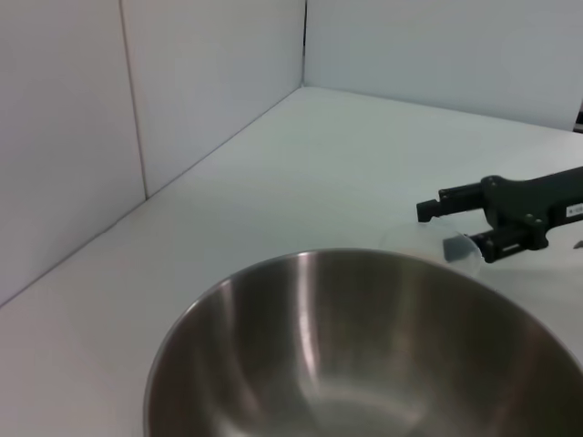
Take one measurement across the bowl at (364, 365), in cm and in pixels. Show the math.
Physical size ≈ 21.9 cm
Edges: (163, 343), (560, 343)
Size in the image = 560 - 163 = 397 px
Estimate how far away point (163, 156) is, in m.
0.590
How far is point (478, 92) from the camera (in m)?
0.777
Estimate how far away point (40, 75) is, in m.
0.420
